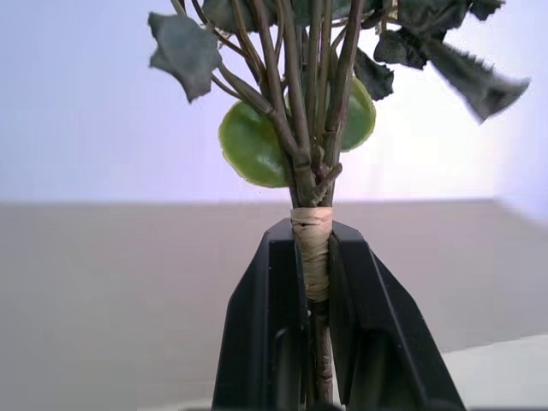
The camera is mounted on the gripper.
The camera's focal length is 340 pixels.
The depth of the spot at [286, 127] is 8.7 cm.
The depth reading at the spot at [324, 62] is 8.8 cm.
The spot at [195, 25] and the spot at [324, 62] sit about 3.3 cm from each other.
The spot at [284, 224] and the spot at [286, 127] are 2.6 cm apart.
